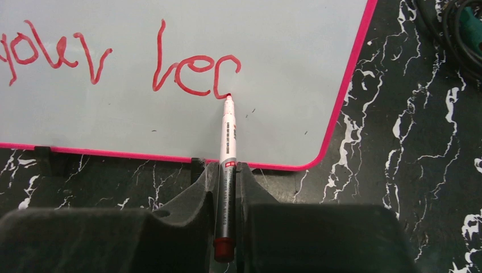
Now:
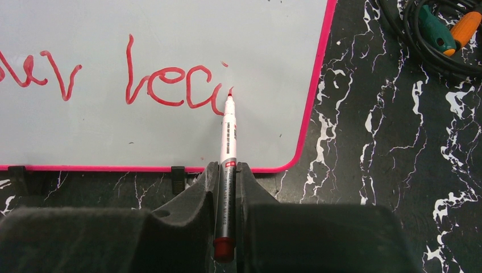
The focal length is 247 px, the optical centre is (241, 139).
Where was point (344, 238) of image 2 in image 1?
on the gripper
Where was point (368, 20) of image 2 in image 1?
[402, 20]
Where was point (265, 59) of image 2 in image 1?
[298, 53]
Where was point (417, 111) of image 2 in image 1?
[450, 119]
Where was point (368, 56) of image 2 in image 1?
[400, 58]
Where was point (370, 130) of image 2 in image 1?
[398, 136]
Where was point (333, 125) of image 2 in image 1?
[358, 128]
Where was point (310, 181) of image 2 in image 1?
[331, 184]
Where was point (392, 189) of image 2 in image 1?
[418, 199]
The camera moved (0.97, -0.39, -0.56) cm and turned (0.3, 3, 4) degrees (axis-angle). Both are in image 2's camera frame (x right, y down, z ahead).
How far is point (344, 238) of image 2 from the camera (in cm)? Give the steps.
Same point in image 1: it moves with the camera, so can't triangulate
Depth ≈ 3.1 cm
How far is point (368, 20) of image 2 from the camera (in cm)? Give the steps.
Same point in image 1: (402, 20)
Lens distortion: small
Corrected for the turn = (402, 20) rotated by (-0.3, -3, -4) degrees = (376, 15)
Disparity in x = 376 − 368 = 8 px, too small to triangulate
Depth ≈ 35.8 cm
